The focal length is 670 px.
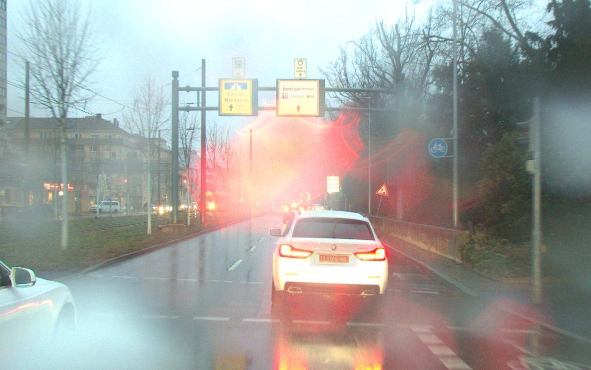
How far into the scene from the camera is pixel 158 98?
32.3 meters

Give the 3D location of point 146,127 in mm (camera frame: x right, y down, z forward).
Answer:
(-6190, -2244, 28198)

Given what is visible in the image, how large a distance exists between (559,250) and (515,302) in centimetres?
454

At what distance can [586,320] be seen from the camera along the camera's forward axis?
1007 cm

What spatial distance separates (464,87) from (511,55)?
197cm

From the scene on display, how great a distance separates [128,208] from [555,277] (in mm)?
58346

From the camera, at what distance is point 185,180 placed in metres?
32.6

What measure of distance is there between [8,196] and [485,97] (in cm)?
7085

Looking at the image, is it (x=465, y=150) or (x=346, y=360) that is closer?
(x=346, y=360)

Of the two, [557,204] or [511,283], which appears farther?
[557,204]

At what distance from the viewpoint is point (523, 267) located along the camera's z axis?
1496 centimetres

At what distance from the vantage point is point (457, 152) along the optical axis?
21.9 m

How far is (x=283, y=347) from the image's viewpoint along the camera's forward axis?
375 inches

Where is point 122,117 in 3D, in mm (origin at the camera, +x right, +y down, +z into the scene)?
(-7055, -2606, 27766)

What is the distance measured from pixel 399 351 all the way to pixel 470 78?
47.0 feet

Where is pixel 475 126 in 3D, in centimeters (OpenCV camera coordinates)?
(613, -189, 2297)

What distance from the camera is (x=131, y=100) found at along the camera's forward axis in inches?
1257

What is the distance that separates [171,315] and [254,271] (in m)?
1.39

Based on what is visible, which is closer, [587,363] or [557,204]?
[587,363]

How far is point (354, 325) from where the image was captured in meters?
9.53

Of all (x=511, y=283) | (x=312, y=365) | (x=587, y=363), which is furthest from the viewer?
(x=511, y=283)

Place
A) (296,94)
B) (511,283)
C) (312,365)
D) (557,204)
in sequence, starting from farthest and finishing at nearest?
(296,94) > (557,204) > (511,283) > (312,365)

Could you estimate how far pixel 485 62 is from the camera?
2291cm
